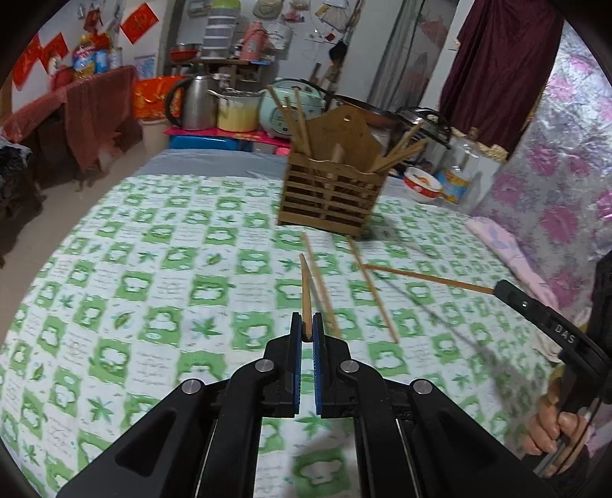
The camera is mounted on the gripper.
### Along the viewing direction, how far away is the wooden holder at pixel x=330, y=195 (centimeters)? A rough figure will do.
roughly 33 cm

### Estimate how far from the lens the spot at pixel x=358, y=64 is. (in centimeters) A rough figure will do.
roughly 147 cm

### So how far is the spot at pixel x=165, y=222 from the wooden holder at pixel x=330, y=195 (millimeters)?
roughly 250 mm

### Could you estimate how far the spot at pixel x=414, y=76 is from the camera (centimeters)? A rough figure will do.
roughly 149 cm

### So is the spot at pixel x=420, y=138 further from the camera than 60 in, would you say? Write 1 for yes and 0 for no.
0

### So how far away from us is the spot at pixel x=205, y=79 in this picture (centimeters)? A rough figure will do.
roughly 59 cm

